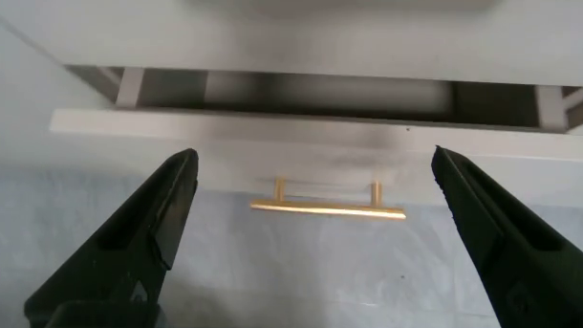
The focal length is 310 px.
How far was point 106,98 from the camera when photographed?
30.7cm

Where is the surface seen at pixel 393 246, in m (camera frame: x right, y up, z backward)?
(0.235, -0.190, -0.717)

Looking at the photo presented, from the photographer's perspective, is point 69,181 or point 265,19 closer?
point 265,19

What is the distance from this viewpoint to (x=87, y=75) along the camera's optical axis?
27.3 centimetres

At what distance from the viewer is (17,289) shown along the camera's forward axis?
740mm

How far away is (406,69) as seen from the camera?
23.4cm

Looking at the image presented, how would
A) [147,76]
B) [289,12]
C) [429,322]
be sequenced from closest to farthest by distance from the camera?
[289,12]
[147,76]
[429,322]

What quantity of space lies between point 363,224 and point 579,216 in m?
0.50

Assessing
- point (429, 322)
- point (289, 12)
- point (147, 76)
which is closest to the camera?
point (289, 12)

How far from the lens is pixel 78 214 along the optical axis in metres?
0.78

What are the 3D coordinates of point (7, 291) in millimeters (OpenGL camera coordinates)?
(-674, -302, -740)

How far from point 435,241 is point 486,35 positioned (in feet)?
2.03

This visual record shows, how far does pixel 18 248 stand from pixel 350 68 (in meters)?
0.94

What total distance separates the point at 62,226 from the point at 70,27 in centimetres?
74.9

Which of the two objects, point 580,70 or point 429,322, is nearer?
point 580,70

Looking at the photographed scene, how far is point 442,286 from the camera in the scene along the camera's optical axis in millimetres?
689

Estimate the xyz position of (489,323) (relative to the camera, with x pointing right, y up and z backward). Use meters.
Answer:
(0.421, -0.339, -0.653)

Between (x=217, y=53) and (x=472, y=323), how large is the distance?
2.445 feet

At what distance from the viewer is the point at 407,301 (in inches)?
26.88

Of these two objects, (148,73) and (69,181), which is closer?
(148,73)

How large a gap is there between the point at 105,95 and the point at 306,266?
0.55 metres

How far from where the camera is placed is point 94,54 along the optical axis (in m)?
0.24

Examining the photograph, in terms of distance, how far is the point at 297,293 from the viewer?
694 millimetres
